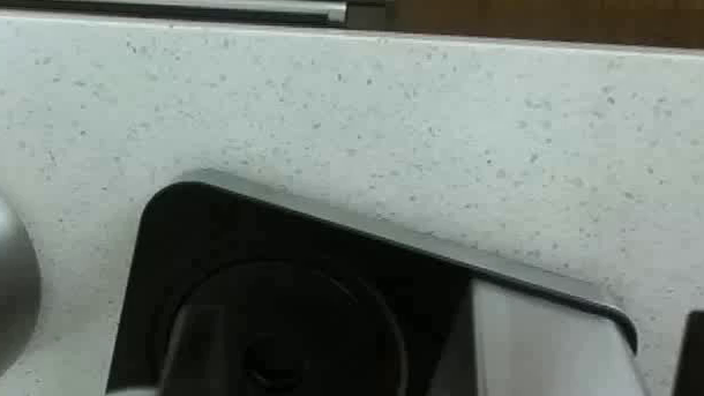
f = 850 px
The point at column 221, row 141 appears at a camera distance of 45.3 centimetres.
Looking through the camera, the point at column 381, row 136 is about 44.4 centimetres away.
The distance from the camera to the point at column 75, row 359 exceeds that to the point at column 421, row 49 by 7.0 centimetres.
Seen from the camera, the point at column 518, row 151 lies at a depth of 43.9 centimetres.
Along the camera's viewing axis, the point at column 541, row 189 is 44.4 centimetres out.
